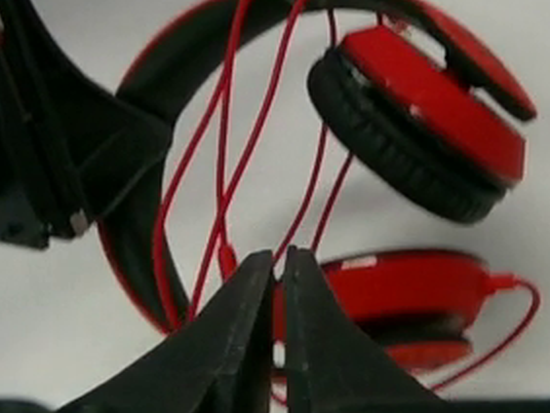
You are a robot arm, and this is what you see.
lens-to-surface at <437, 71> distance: 10.4in
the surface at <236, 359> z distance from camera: 3.8in
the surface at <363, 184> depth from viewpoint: 17.5in
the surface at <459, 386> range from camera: 3.3in
